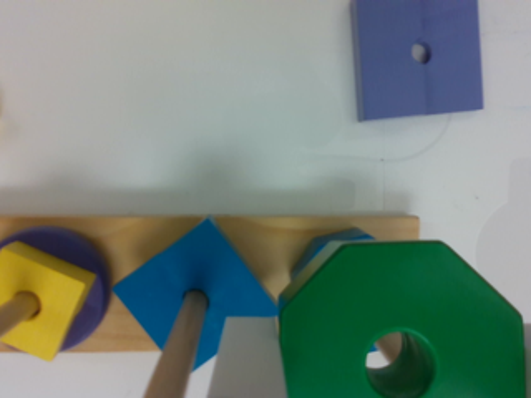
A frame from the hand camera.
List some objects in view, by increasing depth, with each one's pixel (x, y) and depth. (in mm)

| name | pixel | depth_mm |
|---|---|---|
| yellow square block | [62, 289] | 283 |
| blue square block | [203, 259] | 285 |
| purple round disc | [68, 246] | 302 |
| blue square block | [414, 57] | 331 |

